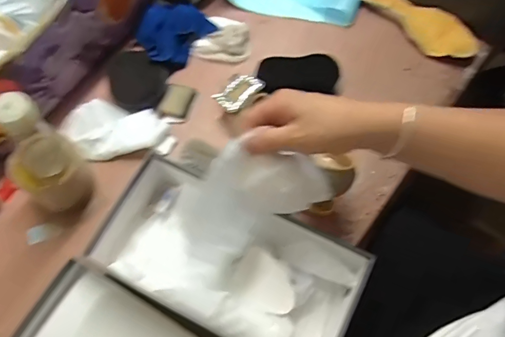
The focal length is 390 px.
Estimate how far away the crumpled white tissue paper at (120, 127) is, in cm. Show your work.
Opposite edges: (61, 122), (159, 142)
Actual size ≈ 15.1 cm
Size in pixels = √((159 − 61)² + (142 − 122)²) = 100 px
Depth = focal length × actual size / size in pixels = 390 × 15.1 / 100 = 58.9 cm
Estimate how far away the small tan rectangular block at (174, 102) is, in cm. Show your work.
Opposite edges: (184, 85), (169, 118)
Actual size ≈ 5.7 cm
Size in pixels = √((184 − 169)² + (118 − 85)²) = 36 px
Depth = focal length × actual size / size in pixels = 390 × 5.7 / 36 = 61.8 cm
